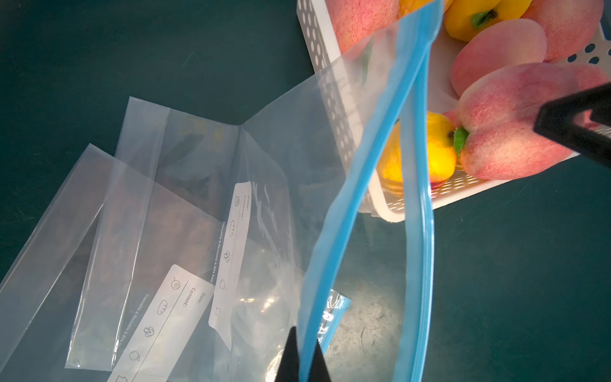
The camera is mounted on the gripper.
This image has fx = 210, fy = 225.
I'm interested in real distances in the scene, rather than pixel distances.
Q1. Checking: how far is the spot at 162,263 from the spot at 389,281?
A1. 25.2 cm

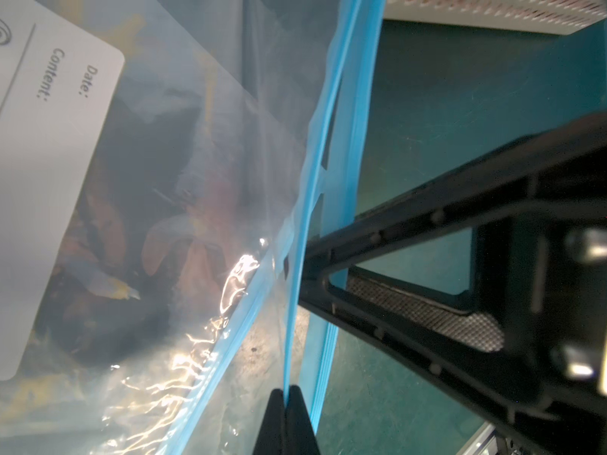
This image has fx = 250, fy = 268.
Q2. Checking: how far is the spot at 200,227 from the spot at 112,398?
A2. 8.5 cm

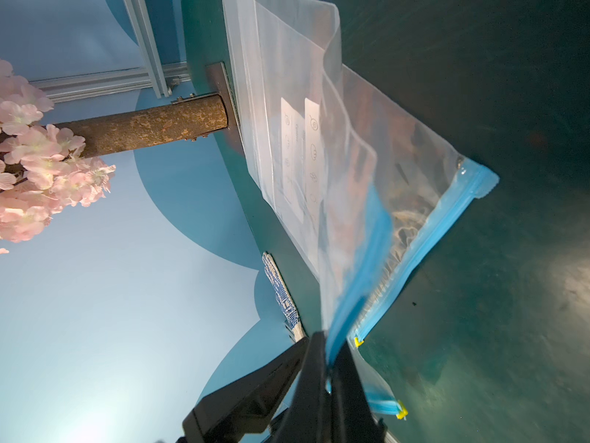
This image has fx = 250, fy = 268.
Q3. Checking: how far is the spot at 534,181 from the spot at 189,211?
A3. 74.4 cm

